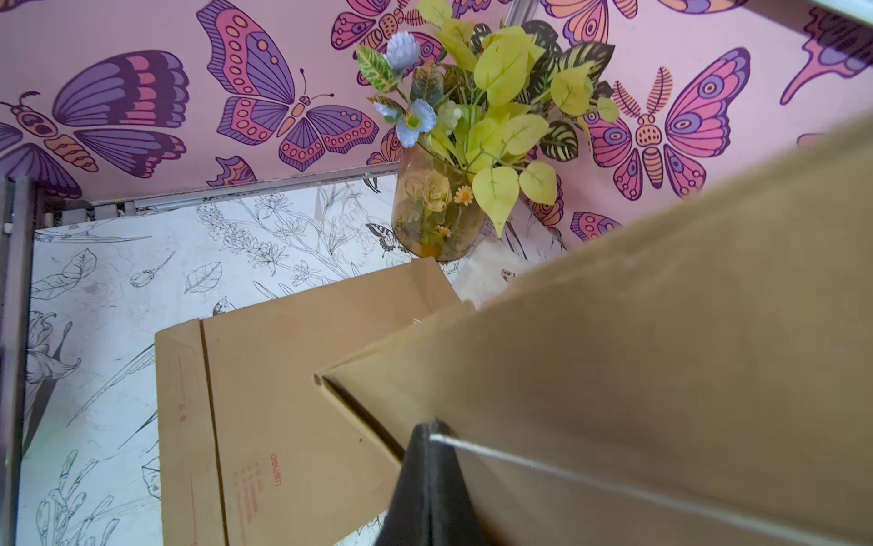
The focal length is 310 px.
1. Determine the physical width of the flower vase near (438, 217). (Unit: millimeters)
Approx. 137 mm.
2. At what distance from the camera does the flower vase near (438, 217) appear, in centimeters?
Approx. 41.7 cm.
